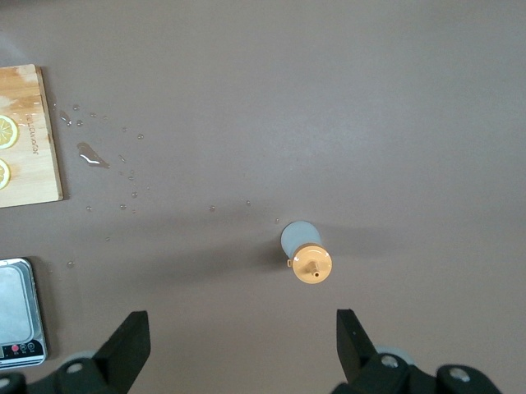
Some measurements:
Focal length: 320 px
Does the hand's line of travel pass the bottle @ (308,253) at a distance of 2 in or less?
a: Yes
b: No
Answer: b: No
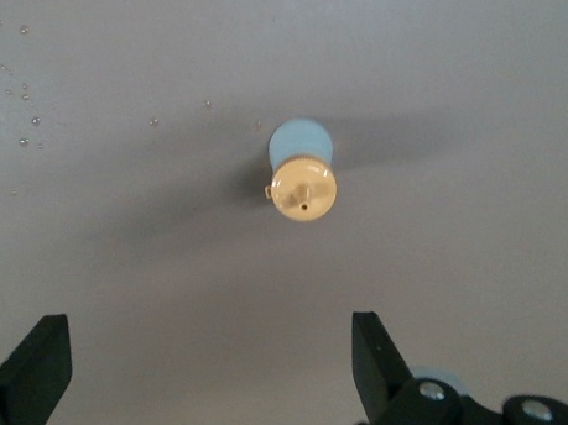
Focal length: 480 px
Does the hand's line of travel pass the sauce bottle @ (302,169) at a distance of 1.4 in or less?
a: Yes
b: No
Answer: b: No
